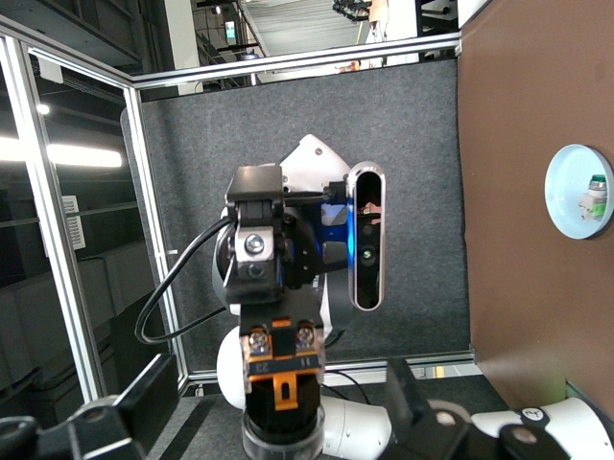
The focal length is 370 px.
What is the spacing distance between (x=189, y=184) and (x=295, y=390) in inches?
53.68

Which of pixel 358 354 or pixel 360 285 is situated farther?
pixel 358 354

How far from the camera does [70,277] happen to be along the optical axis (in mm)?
874

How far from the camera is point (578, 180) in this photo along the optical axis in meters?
0.71

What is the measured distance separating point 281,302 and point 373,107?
1.27 metres

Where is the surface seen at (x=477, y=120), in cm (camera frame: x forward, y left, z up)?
(119.6, -54.4, 36.2)

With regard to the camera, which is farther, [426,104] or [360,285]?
[426,104]

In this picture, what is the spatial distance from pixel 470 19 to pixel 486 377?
4.001 ft

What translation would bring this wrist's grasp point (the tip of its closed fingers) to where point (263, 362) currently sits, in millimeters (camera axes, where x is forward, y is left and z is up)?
(79, 19, -26)

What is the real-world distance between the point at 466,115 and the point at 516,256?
53.2 centimetres

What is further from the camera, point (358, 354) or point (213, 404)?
point (358, 354)

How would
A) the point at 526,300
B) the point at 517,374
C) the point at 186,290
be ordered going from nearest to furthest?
the point at 526,300
the point at 517,374
the point at 186,290

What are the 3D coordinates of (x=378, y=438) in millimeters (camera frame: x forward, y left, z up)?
(735, -138, -413)

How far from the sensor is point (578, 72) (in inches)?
27.89

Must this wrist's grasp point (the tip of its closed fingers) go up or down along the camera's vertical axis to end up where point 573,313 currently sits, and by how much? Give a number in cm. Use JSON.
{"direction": "down", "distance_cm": 11.9}

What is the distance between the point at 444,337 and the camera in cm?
148.8

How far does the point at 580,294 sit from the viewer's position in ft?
2.51

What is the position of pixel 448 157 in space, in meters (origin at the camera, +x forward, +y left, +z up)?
(1.391, -0.523, 0.279)

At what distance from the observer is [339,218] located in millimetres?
332

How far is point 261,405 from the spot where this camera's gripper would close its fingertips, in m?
0.11

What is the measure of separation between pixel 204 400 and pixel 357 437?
0.93 meters

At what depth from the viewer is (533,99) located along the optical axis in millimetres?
864

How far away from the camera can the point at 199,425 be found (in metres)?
1.32

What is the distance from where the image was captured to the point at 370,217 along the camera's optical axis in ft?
0.96

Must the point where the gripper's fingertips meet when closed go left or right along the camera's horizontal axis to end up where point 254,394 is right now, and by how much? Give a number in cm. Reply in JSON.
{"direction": "left", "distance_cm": 2.6}

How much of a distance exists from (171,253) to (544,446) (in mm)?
1505

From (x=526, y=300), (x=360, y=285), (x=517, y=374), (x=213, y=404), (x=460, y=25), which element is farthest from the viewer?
(x=213, y=404)
